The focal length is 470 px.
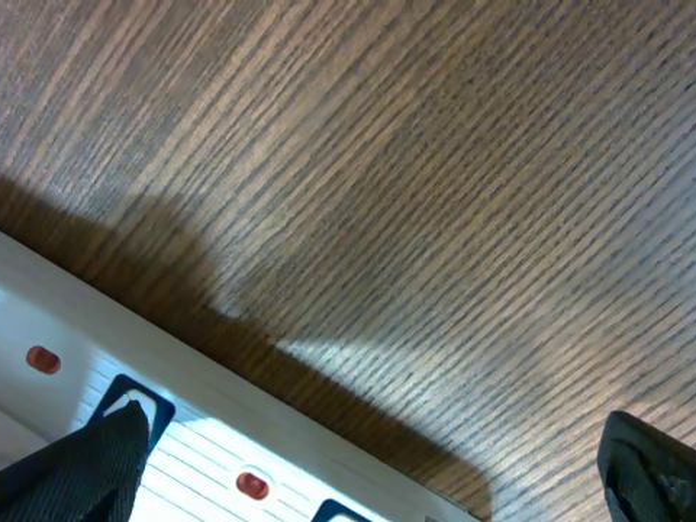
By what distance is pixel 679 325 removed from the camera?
0.100 m

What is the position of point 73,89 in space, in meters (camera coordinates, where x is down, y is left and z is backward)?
(-0.040, 0.064, -0.113)

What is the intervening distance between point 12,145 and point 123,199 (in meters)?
0.031

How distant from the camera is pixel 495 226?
0.102 m

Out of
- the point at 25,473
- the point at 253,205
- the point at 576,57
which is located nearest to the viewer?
the point at 25,473

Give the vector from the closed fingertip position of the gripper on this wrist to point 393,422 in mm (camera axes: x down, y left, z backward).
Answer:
(7, -7, -25)

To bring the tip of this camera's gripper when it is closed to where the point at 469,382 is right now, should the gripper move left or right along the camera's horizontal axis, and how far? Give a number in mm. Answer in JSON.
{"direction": "right", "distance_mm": 24}

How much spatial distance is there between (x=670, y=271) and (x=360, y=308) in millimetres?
69

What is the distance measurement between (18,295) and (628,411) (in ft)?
0.469

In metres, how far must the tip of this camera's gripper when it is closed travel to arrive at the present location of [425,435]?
0.030

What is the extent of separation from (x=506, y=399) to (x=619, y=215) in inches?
1.98

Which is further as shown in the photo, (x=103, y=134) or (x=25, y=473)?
(x=103, y=134)

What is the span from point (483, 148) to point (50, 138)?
0.103 metres

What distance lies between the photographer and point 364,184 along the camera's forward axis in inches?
4.14

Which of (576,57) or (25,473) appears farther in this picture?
(576,57)

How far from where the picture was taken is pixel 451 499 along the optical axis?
12.2 cm

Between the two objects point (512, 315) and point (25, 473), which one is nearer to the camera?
point (25, 473)

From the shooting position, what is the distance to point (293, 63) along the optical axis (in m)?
0.101

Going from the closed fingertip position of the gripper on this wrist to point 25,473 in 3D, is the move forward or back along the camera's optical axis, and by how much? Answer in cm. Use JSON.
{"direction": "back", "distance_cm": 2.7}

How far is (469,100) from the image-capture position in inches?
3.79

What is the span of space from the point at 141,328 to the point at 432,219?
0.248ft

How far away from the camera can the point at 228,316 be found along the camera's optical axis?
4.74 inches

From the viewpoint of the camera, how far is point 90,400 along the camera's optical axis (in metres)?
0.107

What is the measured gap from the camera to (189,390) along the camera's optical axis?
10.9 centimetres

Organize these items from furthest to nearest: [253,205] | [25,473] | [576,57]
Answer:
[253,205]
[576,57]
[25,473]

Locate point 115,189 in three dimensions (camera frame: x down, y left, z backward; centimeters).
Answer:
(-1.8, 5.7, -11.8)

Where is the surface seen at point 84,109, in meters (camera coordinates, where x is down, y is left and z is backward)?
(-0.036, 0.062, -0.114)
